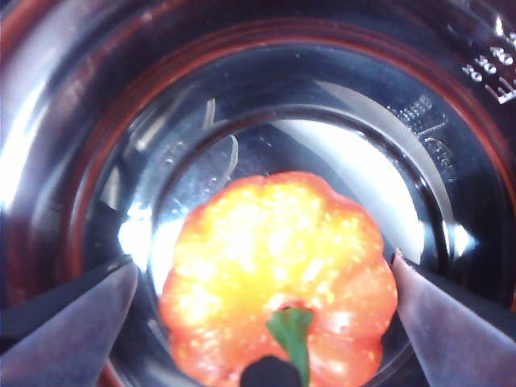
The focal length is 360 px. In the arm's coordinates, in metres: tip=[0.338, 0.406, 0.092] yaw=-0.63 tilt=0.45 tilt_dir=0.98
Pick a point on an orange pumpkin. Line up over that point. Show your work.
Orange pumpkin: pixel (274, 243)
Going straight down, the gripper lands at: (264, 262)
Gap right in the picture ~ 0.003 m
Gap up in the picture ~ 0.010 m
Picture right, in the arm's axes = (cos(yaw), sin(yaw)) = (cos(-0.63), sin(-0.63)) = (0.808, -0.589)
Picture up, in the arm's axes = (-sin(yaw), cos(yaw)) = (0.589, 0.808)
Move = gap right * picture right + gap up * picture up = 0.003 * (0.808, -0.589) + 0.010 * (0.589, 0.808) = (0.008, 0.006) m
Target = tip + move = (0.338, 0.406) + (0.008, 0.006) = (0.346, 0.412) m
Length of the move = sqrt(0.008**2 + 0.006**2) = 0.010 m
Lined up already (within 0.02 m)? 0.010 < 0.02, so yes
